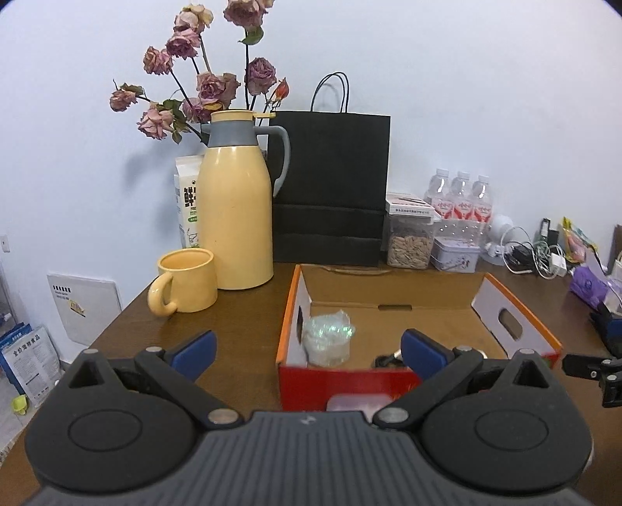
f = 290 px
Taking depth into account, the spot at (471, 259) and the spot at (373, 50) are 0.55 metres apart.
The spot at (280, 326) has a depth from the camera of 0.41 metres.
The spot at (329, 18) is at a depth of 0.53 metres.
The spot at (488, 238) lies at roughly 0.69 metres from the camera.
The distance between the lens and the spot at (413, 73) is 0.57 metres.
